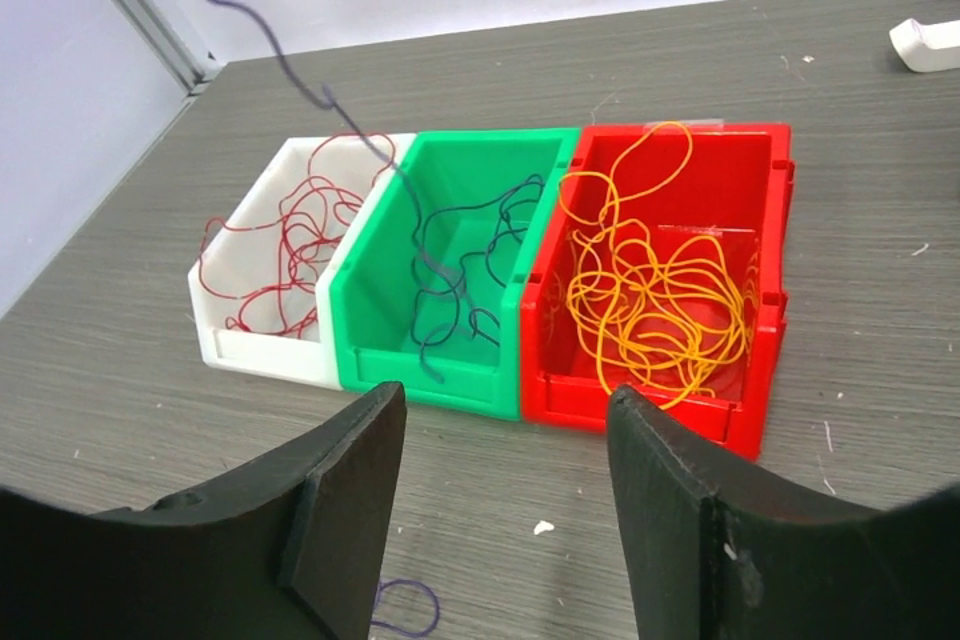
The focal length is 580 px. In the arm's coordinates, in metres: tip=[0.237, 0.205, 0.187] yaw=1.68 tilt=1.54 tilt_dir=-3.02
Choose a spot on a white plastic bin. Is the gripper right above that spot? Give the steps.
White plastic bin: pixel (264, 350)
Spot straight below the gripper: (609, 575)
Error right in the picture ≈ -0.206 m
Error up in the picture ≈ 0.144 m
Picture right, in the arm's axes = (cos(yaw), sin(yaw)) = (cos(1.68), sin(1.68)) = (-0.109, 0.994)
Picture up, in the arm's axes = (-sin(yaw), cos(yaw)) = (-0.994, -0.109)
Move = error right × picture right + error up × picture up = -0.206 × (-0.109, 0.994) + 0.144 × (-0.994, -0.109) = (-0.121, -0.220) m
Goal = tip + move = (0.237, 0.205) + (-0.121, -0.220) = (0.116, -0.015) m
Distance to move = √((-0.121)² + (-0.220)²) = 0.251 m
Lined up (within 0.02 m)? 0.251 ≥ 0.02, so no
